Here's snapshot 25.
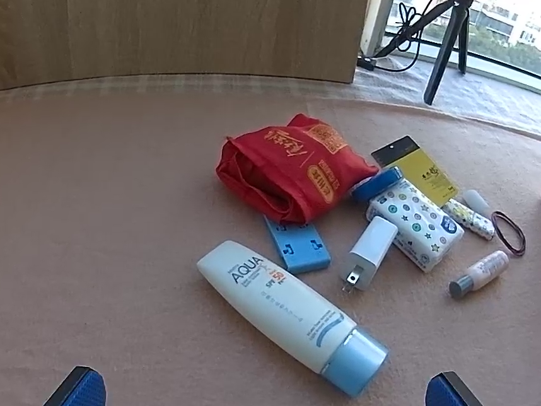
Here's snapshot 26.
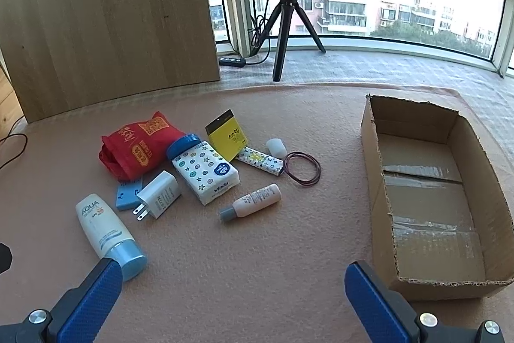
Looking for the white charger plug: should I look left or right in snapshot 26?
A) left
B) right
A
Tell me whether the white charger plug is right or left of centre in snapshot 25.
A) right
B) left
A
